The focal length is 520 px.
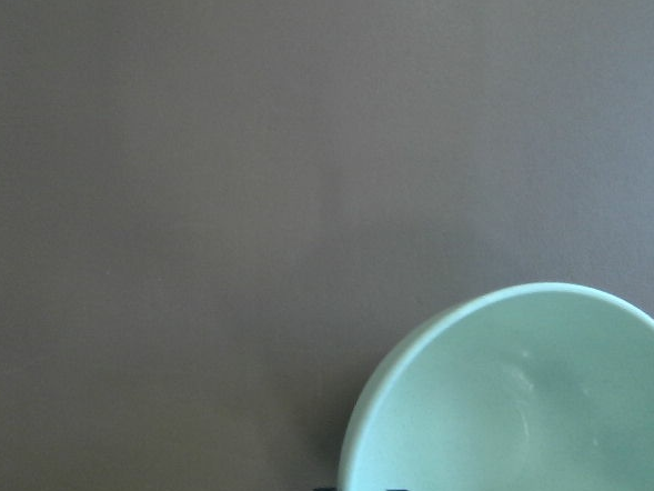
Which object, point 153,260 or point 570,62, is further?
point 570,62

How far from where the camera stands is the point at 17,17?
212 millimetres

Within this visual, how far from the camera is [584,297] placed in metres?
0.178

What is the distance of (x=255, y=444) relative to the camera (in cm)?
21.0

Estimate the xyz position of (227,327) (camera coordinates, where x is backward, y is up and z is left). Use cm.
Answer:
(-21.2, -3.3, 4.1)

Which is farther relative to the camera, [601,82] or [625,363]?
[601,82]

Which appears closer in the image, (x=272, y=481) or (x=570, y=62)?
(x=272, y=481)

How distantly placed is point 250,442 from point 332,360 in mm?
47

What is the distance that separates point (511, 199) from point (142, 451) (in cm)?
18.7

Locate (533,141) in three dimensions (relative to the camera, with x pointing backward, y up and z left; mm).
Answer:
(-230, 46, -92)

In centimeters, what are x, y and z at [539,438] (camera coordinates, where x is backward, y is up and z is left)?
(-20.0, -7.5, -8.2)

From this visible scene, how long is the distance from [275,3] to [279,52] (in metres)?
0.022

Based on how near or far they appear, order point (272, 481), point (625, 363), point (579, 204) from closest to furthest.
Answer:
point (625, 363) < point (272, 481) < point (579, 204)

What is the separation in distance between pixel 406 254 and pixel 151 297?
4.23 inches

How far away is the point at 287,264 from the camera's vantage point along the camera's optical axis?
8.51 inches

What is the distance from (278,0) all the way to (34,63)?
10.5 cm

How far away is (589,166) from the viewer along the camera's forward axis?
0.762 feet

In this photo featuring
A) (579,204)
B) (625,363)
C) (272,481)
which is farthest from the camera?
(579,204)

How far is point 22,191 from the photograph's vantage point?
208 millimetres

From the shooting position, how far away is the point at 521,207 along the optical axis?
22.8 centimetres

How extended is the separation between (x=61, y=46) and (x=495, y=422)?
232 millimetres

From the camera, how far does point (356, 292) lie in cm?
21.8

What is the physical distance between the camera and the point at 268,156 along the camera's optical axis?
219mm
